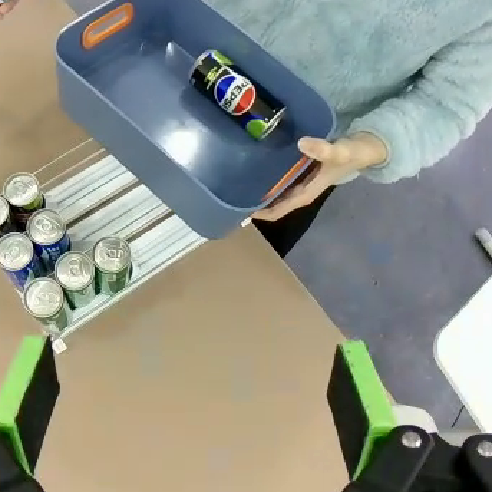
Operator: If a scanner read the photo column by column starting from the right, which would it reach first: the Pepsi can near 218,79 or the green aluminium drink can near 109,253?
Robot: the Pepsi can
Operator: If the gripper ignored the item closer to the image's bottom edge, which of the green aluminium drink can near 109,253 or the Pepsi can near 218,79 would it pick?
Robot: the Pepsi can
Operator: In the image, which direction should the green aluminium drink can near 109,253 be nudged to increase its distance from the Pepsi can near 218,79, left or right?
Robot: left
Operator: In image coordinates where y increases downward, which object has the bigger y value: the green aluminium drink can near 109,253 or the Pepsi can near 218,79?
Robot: the green aluminium drink can
